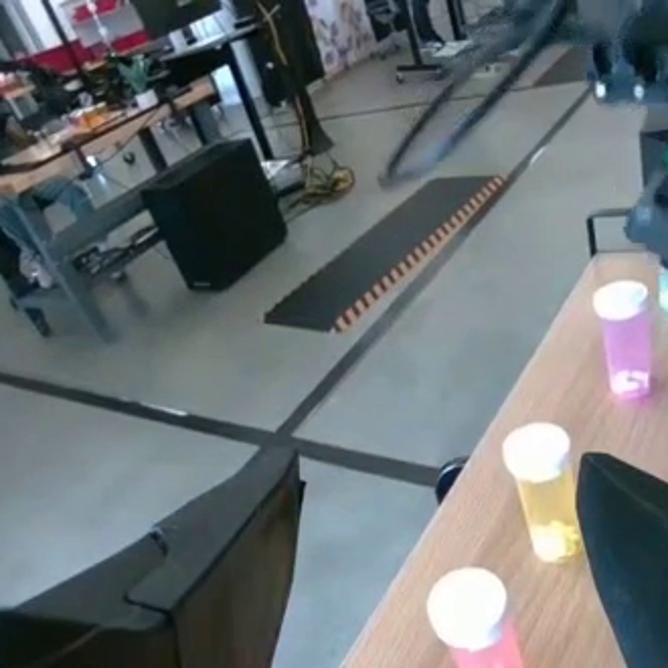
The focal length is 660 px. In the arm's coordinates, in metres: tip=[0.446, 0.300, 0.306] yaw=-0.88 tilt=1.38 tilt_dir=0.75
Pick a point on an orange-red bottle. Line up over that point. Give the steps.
Orange-red bottle: pixel (478, 642)
Going straight down, the gripper lands: below the picture
Offset right in the picture ≈ -0.016 m
Offset up in the picture ≈ 0.050 m
Picture right, in the arm's axes = (cos(yaw), sin(yaw)) = (cos(-0.88), sin(-0.88)) = (0.637, -0.771)
Picture up, in the arm's axes = (-sin(yaw), cos(yaw)) = (0.771, 0.637)
Move = offset right · picture right + offset up · picture up = -0.016 · (0.637, -0.771) + 0.050 · (0.771, 0.637) = (0.028, 0.044) m
Target = tip + move = (0.446, 0.300) + (0.028, 0.044) = (0.474, 0.344) m
Distance to move = √(0.028² + 0.044²) = 0.052 m
Lined up already (within 0.02 m)? 0.052 ≥ 0.02, so no
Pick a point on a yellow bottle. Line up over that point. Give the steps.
Yellow bottle: pixel (539, 488)
Going straight down, the gripper lands: below the picture
Offset right in the picture ≈ 0.015 m
Offset up in the picture ≈ 0.117 m
Picture right, in the arm's axes = (cos(yaw), sin(yaw)) = (cos(-0.88), sin(-0.88)) = (0.637, -0.771)
Picture up, in the arm's axes = (-sin(yaw), cos(yaw)) = (0.771, 0.637)
Move = offset right · picture right + offset up · picture up = 0.015 · (0.637, -0.771) + 0.117 · (0.771, 0.637) = (0.100, 0.063) m
Target = tip + move = (0.446, 0.300) + (0.100, 0.063) = (0.546, 0.363) m
Distance to move = √(0.100² + 0.063²) = 0.118 m
Lined up already (within 0.02 m)? 0.118 ≥ 0.02, so no
